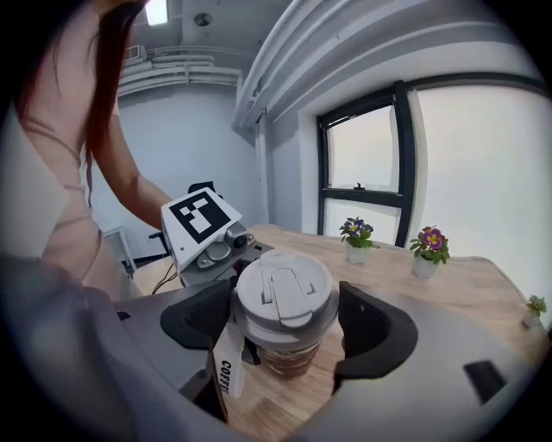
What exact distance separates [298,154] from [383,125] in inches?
32.84

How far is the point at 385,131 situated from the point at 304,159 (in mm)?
789

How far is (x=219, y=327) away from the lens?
62 mm

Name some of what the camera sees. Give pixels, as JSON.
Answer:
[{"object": "paper tag", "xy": [226, 363]}, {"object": "lid", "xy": [284, 293]}]

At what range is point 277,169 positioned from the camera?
5.816ft

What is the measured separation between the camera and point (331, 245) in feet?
1.784

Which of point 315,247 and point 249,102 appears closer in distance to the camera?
point 315,247

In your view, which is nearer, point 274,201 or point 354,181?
point 354,181

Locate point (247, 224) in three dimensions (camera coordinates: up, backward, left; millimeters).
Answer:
(-59, -2206, 611)

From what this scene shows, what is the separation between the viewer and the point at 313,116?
120.4 centimetres

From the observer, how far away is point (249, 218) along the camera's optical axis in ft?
7.236

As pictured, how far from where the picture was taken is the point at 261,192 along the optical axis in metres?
1.866

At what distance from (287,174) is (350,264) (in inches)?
53.81

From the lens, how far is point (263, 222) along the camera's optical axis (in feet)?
6.625

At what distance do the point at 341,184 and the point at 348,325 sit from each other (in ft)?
4.684

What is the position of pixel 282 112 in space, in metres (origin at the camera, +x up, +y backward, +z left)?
(1.377, -1.380, -0.001)

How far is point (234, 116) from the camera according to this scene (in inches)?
58.10

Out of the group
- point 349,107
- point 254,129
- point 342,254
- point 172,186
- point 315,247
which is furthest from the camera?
point 254,129
